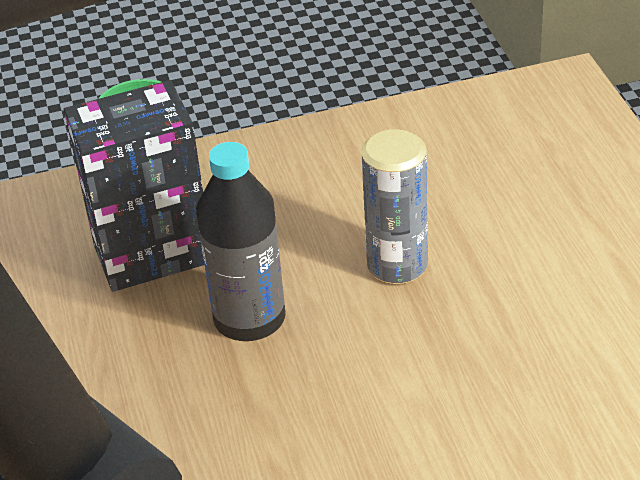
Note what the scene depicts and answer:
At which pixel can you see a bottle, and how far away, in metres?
(240, 248), 1.140 metres

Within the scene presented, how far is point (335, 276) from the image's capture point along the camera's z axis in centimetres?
126.2

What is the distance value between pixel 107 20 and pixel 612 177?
5.840ft

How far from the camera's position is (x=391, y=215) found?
3.912 feet

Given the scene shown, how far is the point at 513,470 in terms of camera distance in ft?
3.591

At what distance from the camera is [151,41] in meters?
2.864

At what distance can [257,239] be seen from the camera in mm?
1140

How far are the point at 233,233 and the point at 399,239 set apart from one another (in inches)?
6.17

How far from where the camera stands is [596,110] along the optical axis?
55.62 inches

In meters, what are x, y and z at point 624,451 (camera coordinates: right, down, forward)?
(0.232, 0.161, 1.102)

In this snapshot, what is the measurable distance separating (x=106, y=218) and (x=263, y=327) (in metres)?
0.160

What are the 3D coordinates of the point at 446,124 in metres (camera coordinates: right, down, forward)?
(0.123, -0.112, 1.410)

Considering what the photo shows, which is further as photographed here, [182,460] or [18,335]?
[182,460]

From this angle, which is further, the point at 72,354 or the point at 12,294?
the point at 72,354

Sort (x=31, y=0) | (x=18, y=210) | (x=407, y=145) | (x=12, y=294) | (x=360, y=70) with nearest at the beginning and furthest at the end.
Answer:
(x=31, y=0), (x=12, y=294), (x=407, y=145), (x=18, y=210), (x=360, y=70)

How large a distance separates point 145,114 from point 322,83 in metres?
1.557

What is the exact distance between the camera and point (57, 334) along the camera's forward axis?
4.035 ft

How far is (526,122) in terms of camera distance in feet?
4.611
